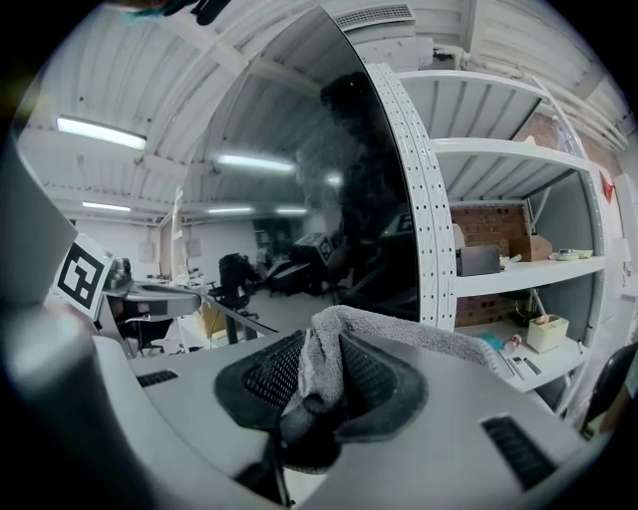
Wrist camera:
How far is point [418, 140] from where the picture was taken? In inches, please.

Roughly 14.2 in.

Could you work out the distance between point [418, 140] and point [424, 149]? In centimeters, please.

Estimated: 3.9 cm.

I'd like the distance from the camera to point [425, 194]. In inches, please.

Point [425, 194] sits about 14.2 in away.

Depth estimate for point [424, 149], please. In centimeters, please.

35.5 cm or so.

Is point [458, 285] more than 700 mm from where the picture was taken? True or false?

false

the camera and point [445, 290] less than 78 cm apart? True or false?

true

